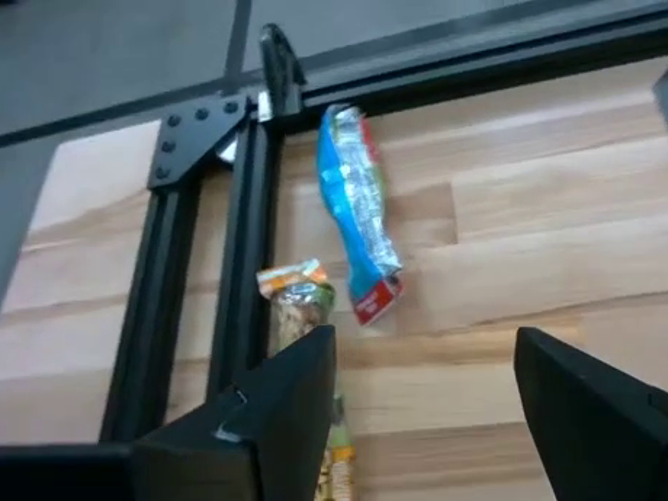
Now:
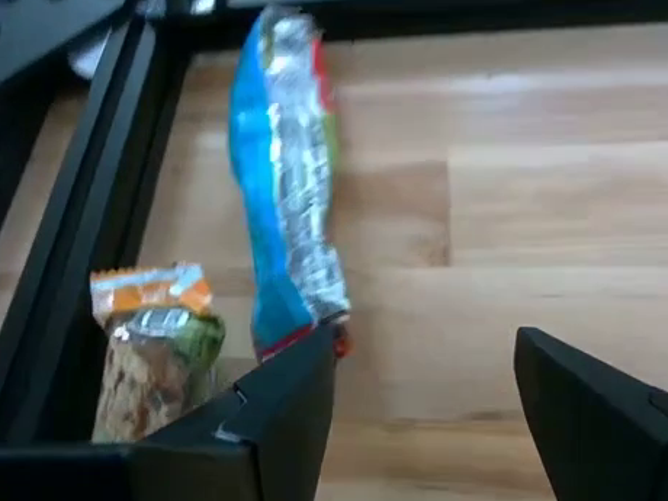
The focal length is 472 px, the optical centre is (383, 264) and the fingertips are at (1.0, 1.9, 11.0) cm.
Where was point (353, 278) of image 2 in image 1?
[402, 254]
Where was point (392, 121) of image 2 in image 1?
[414, 161]
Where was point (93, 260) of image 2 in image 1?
[256, 266]
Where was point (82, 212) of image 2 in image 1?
[245, 242]
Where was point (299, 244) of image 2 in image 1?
[370, 238]
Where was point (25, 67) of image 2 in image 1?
[195, 162]
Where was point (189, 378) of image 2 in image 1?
[322, 315]
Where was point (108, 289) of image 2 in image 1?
[267, 280]
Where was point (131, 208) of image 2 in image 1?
[266, 234]
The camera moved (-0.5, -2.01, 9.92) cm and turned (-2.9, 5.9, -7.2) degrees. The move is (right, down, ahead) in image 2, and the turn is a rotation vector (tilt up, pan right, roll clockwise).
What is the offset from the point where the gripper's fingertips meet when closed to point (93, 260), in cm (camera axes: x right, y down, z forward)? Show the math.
Same point in image 1: (256, 266)
Lens distortion: small
With the camera's turn undone = (256, 266) rotated by (2.9, -5.9, 7.2) degrees = (204, 222)
Shift in x = 204 - 93 = 111 px
Pixels from centre = 204 - 383 = -179 px
Depth = (focal length * move right - pixels from centre * move ahead) / shift = (472 * (-0.5) - (-179) * 9.92) / 111 = (-236 - (-1775.68)) / 111 = 1539.68 / 111 = 13.9 cm
Right of the camera = (x - centre x) * depth / focal length = (93 - 383) * 13.9 / 472 = -8.5 cm
Down from the camera = (y - centre y) * depth / focal length = (260 - 264) * 13.9 / 472 = -0.1 cm
Offset = (right, down, depth) - fingertips = (-8.5, -0.1, 13.9) - (1.0, 1.9, 11.0) = (-9.5, -2.0, 2.9) cm
Between the fingers? no
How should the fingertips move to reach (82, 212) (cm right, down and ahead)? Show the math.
Same point in image 1: (245, 242)
Lens distortion: small
With the camera's turn undone = (245, 242) rotated by (2.9, -5.9, 7.2) degrees = (195, 196)
Shift in x = 195 - 82 = 113 px
Pixels from centre = 195 - 383 = -188 px
Depth = (focal length * move right - pixels from centre * move ahead) / shift = (472 * (-0.5) - (-188) * 9.92) / 113 = (-236 - (-1864.96)) / 113 = 1628.96 / 113 = 14.4 cm
Right of the camera = (x - centre x) * depth / focal length = (82 - 383) * 14.4 / 472 = -9.2 cm
Down from the camera = (y - centre y) * depth / focal length = (212 - 264) * 14.4 / 472 = -1.6 cm
Offset = (right, down, depth) - fingertips = (-9.2, -1.6, 14.4) - (1.0, 1.9, 11.0) = (-10.2, -3.5, 3.4) cm
Between the fingers? no
